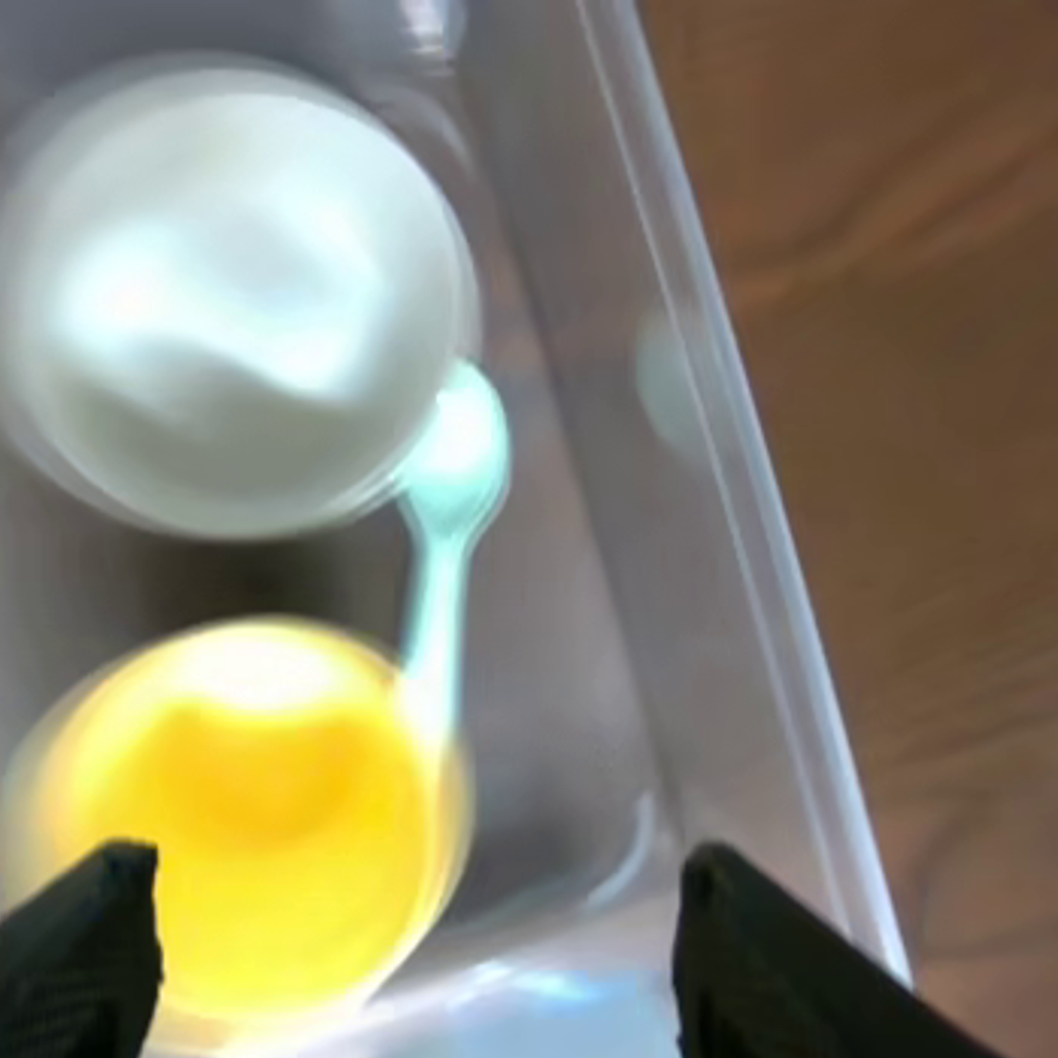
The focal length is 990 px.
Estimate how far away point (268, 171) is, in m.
0.249
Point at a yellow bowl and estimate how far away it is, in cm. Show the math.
Pixel: (234, 747)
Endpoints: (95, 676), (389, 970)
Apparent span = sqrt((389 - 95)^2 + (970 - 676)^2) = 416 px
Physical span ≈ 7.8 cm
Distance = focal length * physical span / apparent span = 990 * 7.8 / 416 = 18.6 cm
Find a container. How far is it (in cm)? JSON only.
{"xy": [653, 732], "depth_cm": 31.6}
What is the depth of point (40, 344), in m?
0.236
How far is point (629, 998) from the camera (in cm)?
31.0
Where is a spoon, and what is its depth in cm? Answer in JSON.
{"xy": [450, 483], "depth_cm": 30.9}
